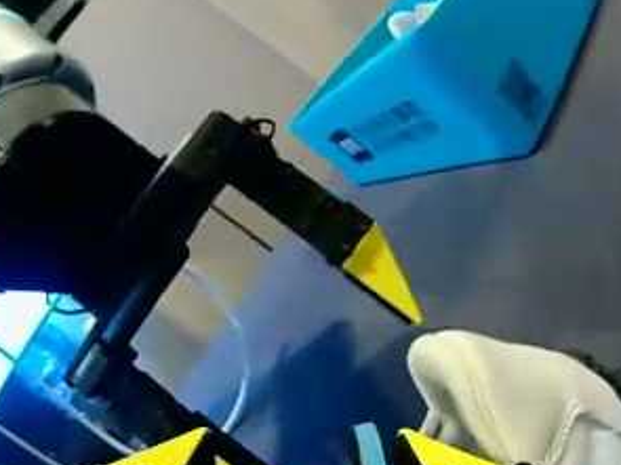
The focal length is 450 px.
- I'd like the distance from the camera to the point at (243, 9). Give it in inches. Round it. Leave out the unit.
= 66
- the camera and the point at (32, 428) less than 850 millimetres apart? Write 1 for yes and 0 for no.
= 0
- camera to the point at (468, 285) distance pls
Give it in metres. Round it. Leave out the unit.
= 0.30
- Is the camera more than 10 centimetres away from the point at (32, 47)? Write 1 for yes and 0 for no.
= 1
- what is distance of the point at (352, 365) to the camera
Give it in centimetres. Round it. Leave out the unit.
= 36
